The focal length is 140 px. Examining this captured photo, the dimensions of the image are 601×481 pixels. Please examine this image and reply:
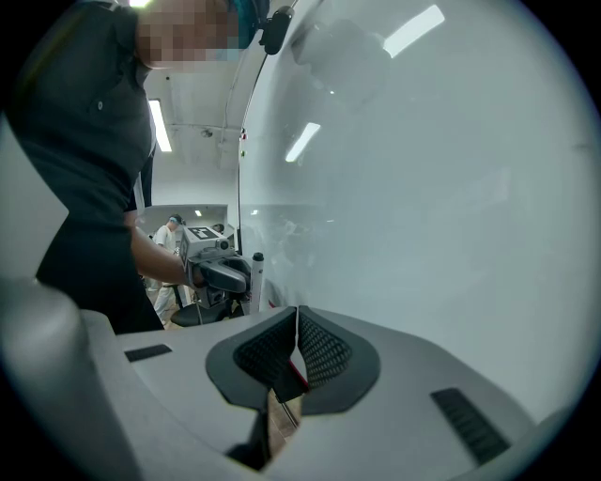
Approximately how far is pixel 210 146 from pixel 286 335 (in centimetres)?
356.7

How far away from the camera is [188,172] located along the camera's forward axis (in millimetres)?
2767

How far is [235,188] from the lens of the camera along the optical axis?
3.40 meters

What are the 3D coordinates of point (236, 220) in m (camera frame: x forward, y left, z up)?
(3.454, 1.665, 0.527)

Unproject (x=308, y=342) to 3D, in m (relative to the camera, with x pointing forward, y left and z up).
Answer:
(0.086, -0.005, -0.070)

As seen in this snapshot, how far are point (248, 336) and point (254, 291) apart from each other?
0.389ft

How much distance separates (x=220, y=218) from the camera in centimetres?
368.9

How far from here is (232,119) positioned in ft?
5.62

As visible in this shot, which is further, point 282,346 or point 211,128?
point 211,128

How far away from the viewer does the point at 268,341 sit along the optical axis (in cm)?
7.4

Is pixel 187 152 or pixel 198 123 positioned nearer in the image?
pixel 198 123

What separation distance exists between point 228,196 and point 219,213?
0.65 metres

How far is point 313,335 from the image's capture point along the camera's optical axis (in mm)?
82

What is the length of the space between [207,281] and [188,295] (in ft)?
6.55

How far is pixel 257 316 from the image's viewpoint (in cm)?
9.1

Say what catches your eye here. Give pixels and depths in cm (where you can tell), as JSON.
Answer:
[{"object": "marker", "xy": [258, 275], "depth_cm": 17.2}, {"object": "board", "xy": [423, 189]}]

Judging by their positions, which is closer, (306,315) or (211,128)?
(306,315)

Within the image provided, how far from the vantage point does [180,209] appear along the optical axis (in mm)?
3093
